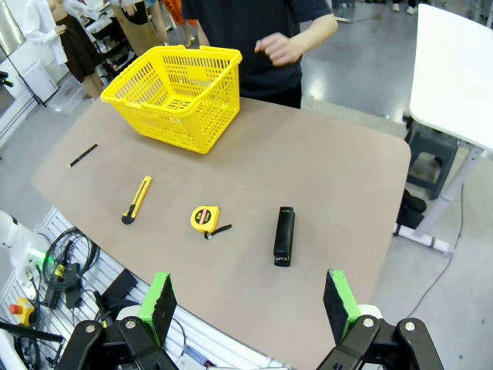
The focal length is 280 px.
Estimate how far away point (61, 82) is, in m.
3.353
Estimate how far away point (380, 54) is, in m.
2.335
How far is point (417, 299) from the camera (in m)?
1.210
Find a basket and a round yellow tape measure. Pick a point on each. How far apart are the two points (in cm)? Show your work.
Basket: pixel (177, 94), depth ≈ 89.4 cm
Round yellow tape measure: pixel (204, 217), depth ≈ 61.4 cm
Difference across the image ≈ 41.4 cm
Depth difference = 89.4 − 61.4 = 28.0 cm
Total distance = √(difference across the image² + depth difference²) = √(41.4² + 28.0²) = 50.0 cm
